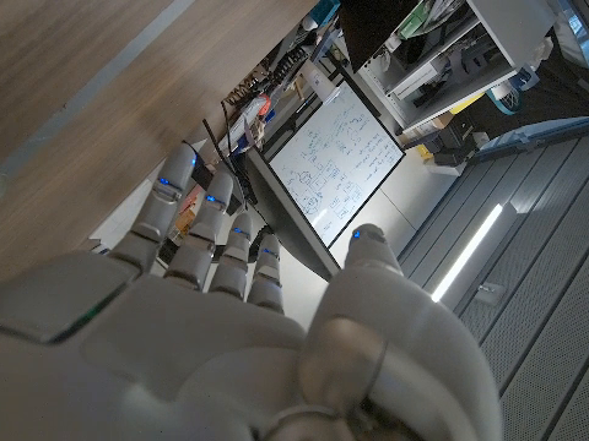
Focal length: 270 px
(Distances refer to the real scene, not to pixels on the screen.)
The distance of the spot at pixel column 290, row 289 from the spot at pixel column 376, row 156 is about 1.24 metres.
Along the camera's viewing axis, the spot at pixel column 290, row 289 is 2.30 metres out.
Measured from the camera, the spot at pixel column 579, row 328 is 1.29 metres away.
Looking through the camera, the spot at pixel column 577, row 407 is about 1.12 metres away.
The range from the camera to the spot at pixel column 226, row 74 is 0.42 metres.
The camera's distance to the spot at pixel column 545, row 277 comes out to 1.53 metres.
From where the picture was taken, the spot at pixel column 401, row 91 is about 2.29 metres away.
